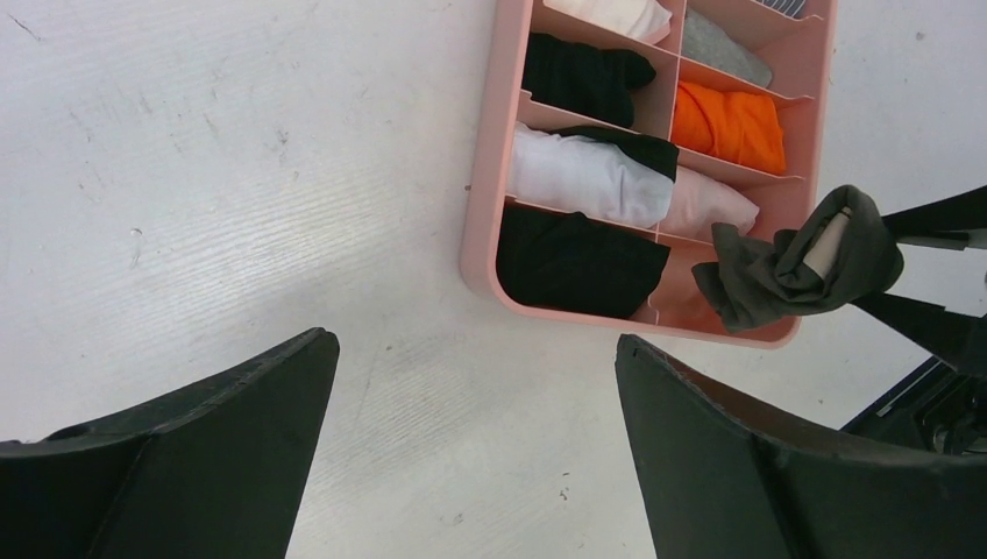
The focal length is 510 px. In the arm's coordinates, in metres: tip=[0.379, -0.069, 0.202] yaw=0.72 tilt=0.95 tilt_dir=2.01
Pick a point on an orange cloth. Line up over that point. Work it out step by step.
Orange cloth: at (724, 125)
Where the gripper would land: (380, 316)
Error right in the image ≈ 0.215 m
Error up in the image ≈ 0.128 m
Image right, in the arm's axes = (cos(yaw), sin(yaw)) = (cos(0.72), sin(0.72)) = (0.752, 0.659)
Image up, in the arm's axes = (-sin(yaw), cos(yaw)) = (-0.659, 0.752)
Move = error right × image right + error up × image up = 0.215 × (0.752, 0.659) + 0.128 × (-0.659, 0.752) = (0.077, 0.238) m
New position = tip + move = (0.379, -0.069) + (0.077, 0.238) = (0.456, 0.169) m
Distance to move = √(0.077² + 0.238²) = 0.250 m
Lined up to begin with (within 0.02 m)? 0.250 ≥ 0.02, so no
